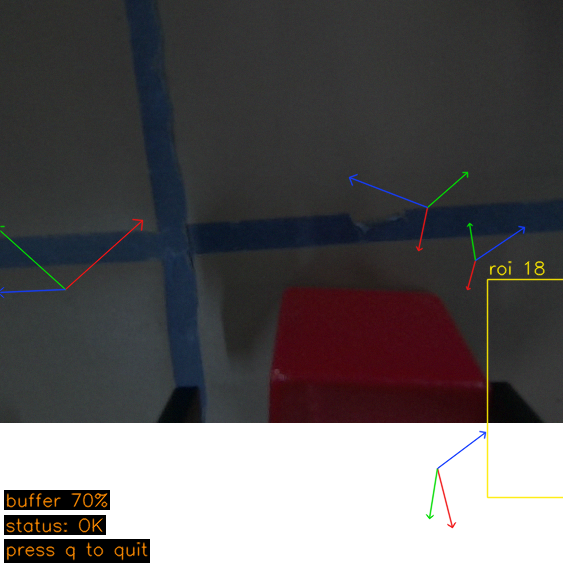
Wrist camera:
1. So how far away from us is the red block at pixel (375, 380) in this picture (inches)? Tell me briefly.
The estimated depth of the red block at pixel (375, 380) from the camera is 4 in.
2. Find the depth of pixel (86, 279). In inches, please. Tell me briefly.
The camera sees pixel (86, 279) at a depth of 6 in.
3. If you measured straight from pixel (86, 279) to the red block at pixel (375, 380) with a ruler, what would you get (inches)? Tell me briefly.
Measured in 3D, the distance from pixel (86, 279) to the red block at pixel (375, 380) is 4 in.
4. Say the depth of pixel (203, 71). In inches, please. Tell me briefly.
The distance from the camera to pixel (203, 71) is 6 in.
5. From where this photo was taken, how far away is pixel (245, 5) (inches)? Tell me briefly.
In this image, the depth of pixel (245, 5) is roughly 5 in.
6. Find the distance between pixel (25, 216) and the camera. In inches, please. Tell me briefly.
The camera is separated from pixel (25, 216) by 6 in.
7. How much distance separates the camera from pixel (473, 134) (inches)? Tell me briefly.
Along the camera's viewing axis, pixel (473, 134) is 6 in out.
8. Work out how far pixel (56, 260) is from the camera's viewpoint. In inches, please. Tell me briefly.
Pixel (56, 260) appears at a camera distance of 6 in.
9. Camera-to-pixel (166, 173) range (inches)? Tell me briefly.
From the lens, pixel (166, 173) is about 6 in away.
